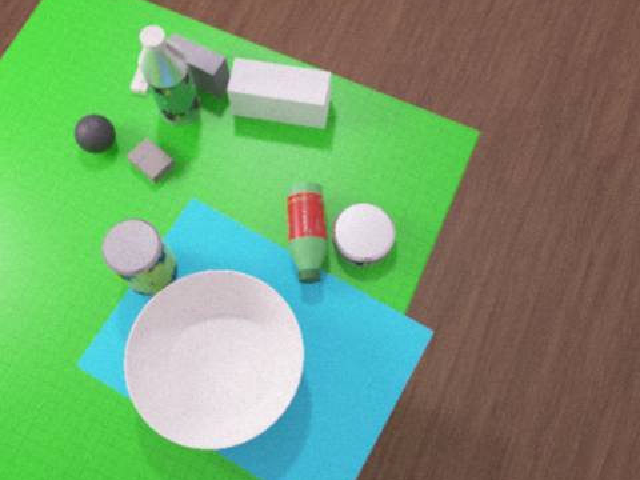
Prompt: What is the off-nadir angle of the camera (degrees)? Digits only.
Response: 18

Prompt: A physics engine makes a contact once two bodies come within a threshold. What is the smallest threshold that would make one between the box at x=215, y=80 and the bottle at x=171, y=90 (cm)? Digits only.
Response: 1

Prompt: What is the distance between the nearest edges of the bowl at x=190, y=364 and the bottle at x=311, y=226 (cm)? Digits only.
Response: 5

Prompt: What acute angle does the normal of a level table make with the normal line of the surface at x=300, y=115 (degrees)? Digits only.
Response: 90

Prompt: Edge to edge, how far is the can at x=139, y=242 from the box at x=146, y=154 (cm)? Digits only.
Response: 9

